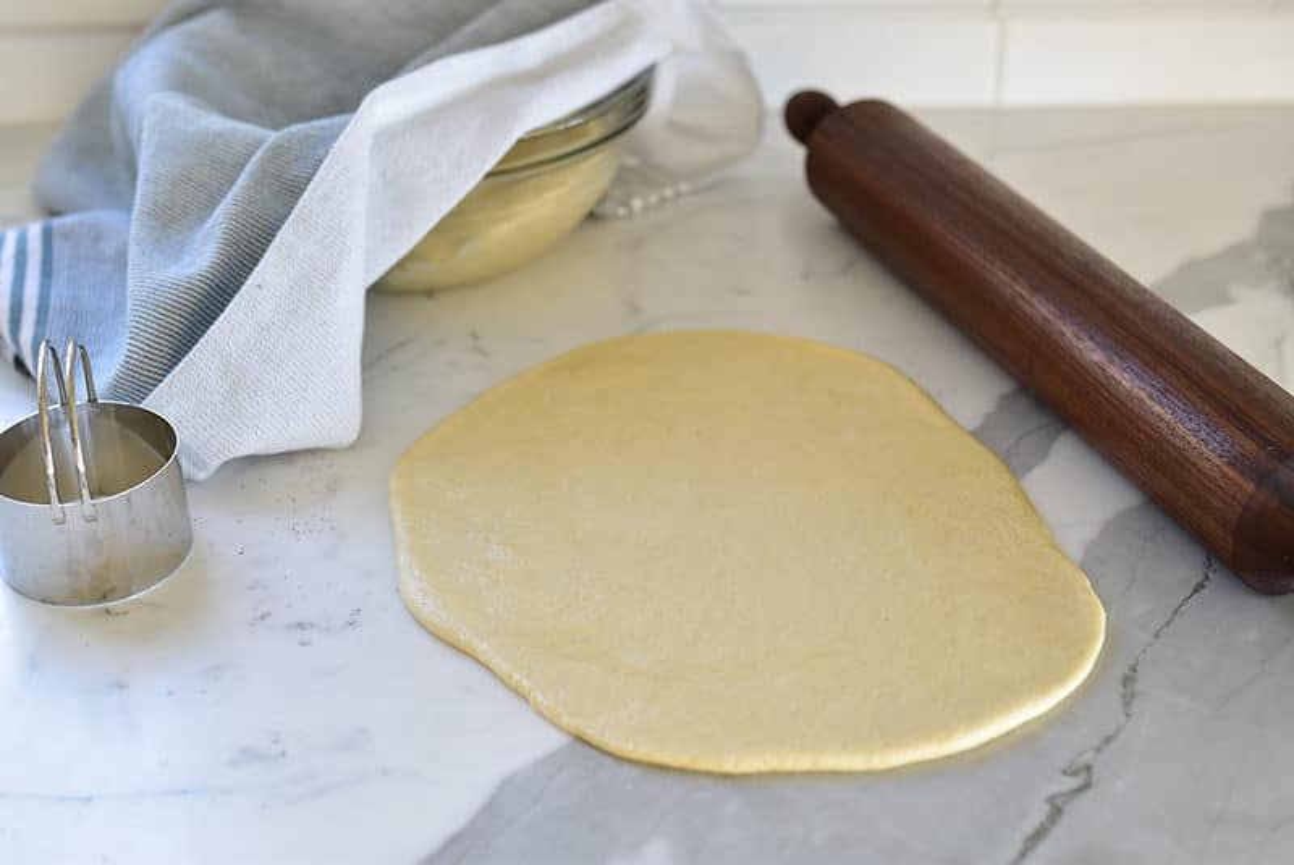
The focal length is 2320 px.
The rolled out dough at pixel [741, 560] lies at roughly 91.6 cm from the camera.
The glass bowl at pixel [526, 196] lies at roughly 106.6 cm from the camera.
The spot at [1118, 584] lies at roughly 91.3 cm from the camera.
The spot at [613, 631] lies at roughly 88.5 cm from the camera.
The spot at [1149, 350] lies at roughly 93.8 cm from the camera.
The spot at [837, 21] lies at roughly 122.7 cm from the camera.
